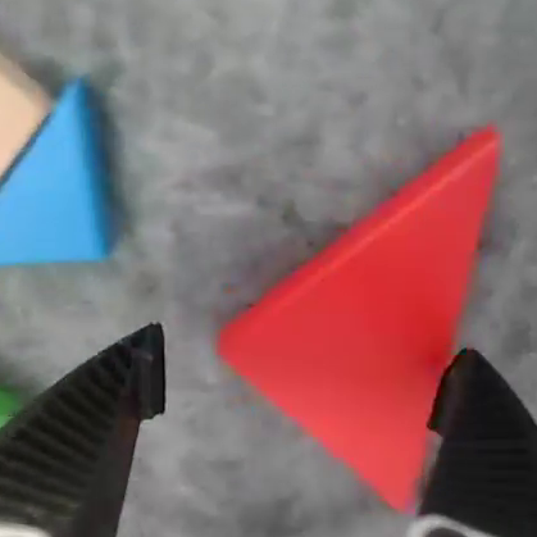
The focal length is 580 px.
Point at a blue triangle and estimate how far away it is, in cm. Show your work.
Position in the image: (45, 195)
Edge pixels: (9, 171), (110, 240)
Size in pixels = √((110 - 9)² + (240 - 171)²) = 122 px
Physical size ≈ 2.3 cm
Depth = focal length · physical size / size in pixels = 580 · 2.3 / 122 = 10.9 cm
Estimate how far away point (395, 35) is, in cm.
10.3
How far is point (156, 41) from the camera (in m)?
0.103
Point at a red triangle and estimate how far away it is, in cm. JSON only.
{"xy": [373, 318], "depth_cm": 11.7}
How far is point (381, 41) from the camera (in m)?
0.103
